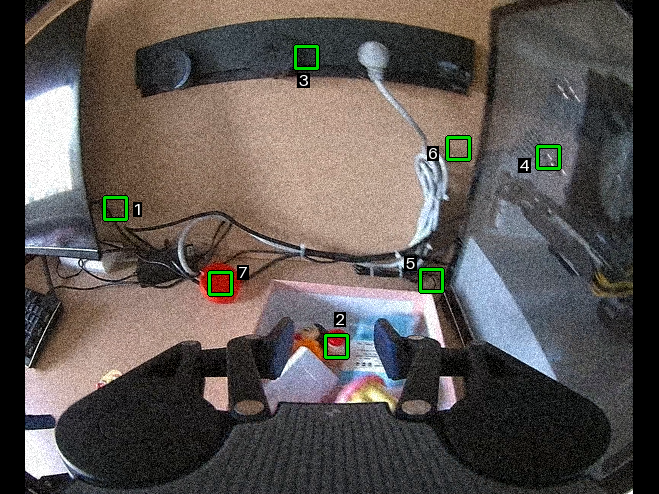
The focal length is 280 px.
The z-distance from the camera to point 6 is 14 inches.
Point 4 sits 7 inches from the camera.
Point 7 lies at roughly 15 inches from the camera.
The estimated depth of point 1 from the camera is 17 inches.
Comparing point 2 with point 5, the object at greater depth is point 5.
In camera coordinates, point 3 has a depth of 11 inches.
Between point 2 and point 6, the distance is 12 inches.
